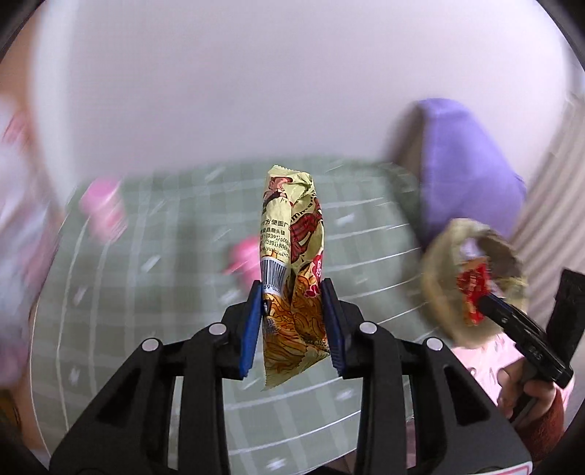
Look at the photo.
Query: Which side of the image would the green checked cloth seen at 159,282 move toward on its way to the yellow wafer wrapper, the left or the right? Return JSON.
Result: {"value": "right"}
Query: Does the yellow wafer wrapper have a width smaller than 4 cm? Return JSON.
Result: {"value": true}
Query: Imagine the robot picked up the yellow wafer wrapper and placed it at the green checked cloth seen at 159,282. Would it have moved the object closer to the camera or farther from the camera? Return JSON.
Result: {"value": "farther"}
